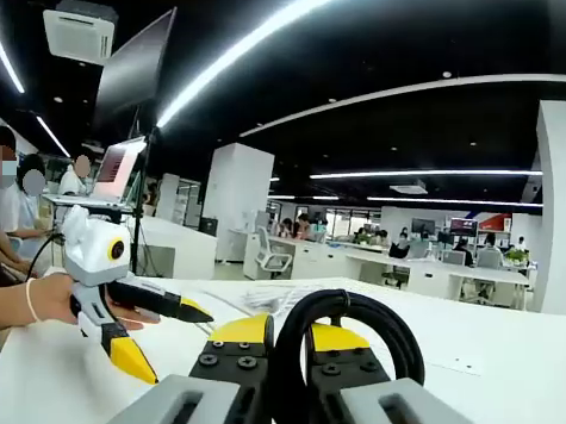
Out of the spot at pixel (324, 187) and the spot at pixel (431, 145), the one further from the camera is the spot at pixel (324, 187).
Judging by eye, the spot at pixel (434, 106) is 8.3 feet from the camera.
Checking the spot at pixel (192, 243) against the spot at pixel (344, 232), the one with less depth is the spot at pixel (192, 243).
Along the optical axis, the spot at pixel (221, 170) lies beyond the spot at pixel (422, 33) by 11.5 feet.
